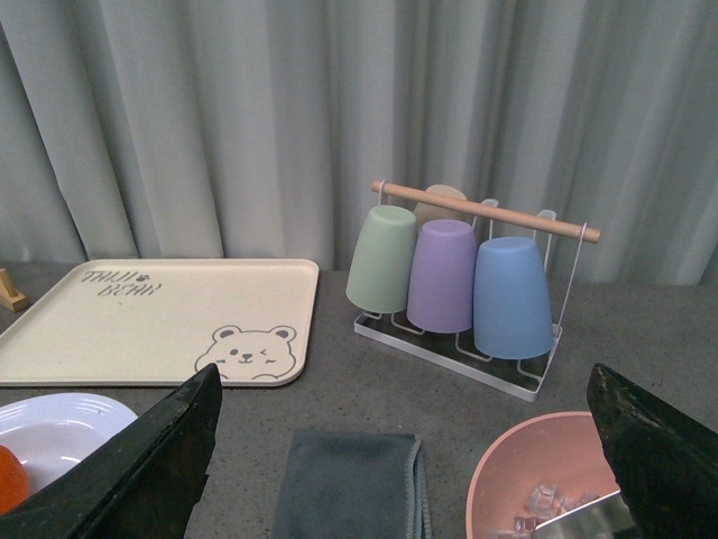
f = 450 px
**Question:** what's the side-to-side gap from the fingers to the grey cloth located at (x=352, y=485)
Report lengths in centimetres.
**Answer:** 1.4 to the left

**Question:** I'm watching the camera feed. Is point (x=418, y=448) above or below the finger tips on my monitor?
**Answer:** below

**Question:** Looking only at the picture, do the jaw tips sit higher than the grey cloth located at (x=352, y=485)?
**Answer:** yes

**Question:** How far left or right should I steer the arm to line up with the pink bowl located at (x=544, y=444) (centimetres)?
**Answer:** 12.9 to the right

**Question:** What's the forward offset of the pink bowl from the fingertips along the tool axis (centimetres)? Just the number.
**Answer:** 14.7

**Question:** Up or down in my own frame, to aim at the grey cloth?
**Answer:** down

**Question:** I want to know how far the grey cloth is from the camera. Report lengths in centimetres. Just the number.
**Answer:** 37.5

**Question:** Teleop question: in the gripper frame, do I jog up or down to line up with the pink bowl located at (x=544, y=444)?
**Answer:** down

